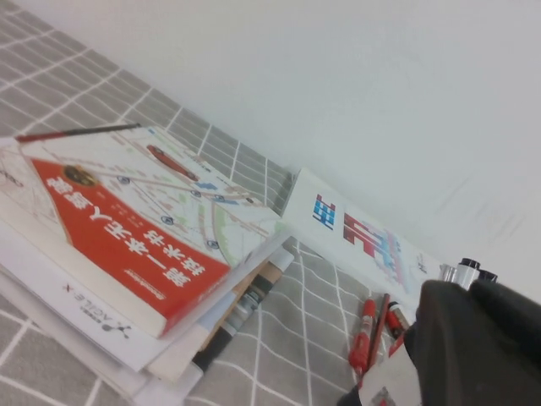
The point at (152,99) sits 0.698 m from the camera.
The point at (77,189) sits 0.360 m from the camera.
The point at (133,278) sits 0.313 m from the camera.
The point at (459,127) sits 0.745 m from the camera.
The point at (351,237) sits 0.658 m from the camera.
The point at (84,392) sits 0.264 m from the camera.
